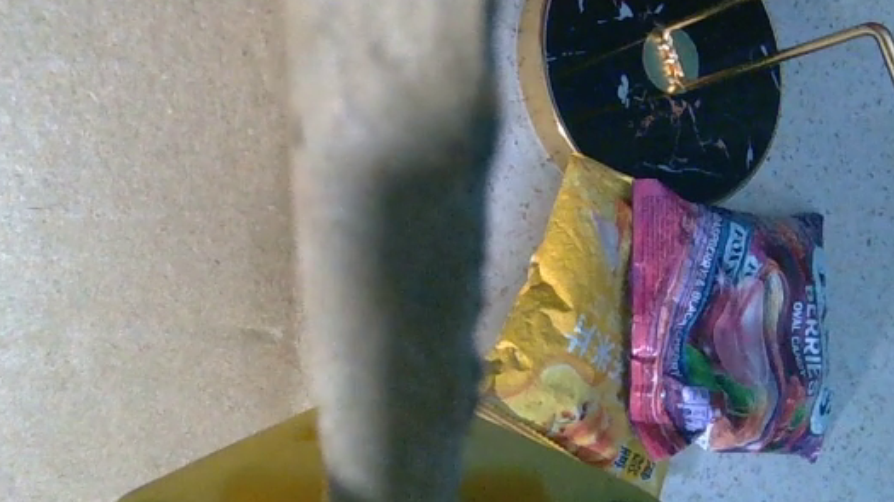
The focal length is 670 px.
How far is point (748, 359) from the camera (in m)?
0.30
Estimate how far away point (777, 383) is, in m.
0.30
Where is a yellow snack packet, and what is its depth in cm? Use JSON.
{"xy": [557, 378], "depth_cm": 28.2}
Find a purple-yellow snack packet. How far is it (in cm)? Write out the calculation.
Location: (727, 285)
Opposite edges: (729, 450), (733, 213)
Apparent size = √((733 − 729)² + (450 − 213)²) = 237 px
Real size ≈ 10.9 cm
Distance from the camera = focal length × real size / apparent size = 670 × 10.9 / 237 = 30.8 cm
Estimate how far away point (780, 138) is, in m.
0.38
